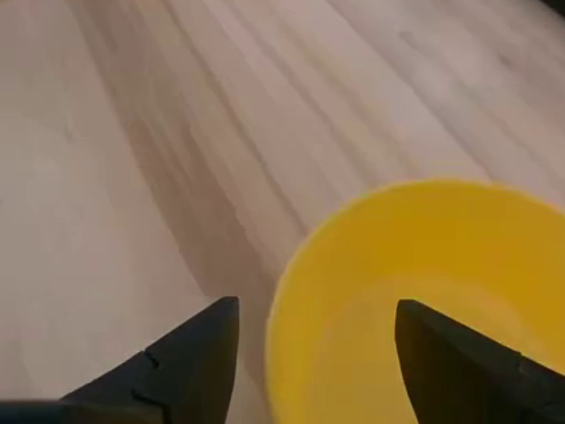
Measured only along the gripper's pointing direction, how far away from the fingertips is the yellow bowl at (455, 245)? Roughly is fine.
Approximately 59 mm.
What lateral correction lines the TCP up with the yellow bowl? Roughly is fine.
Right 54 mm.
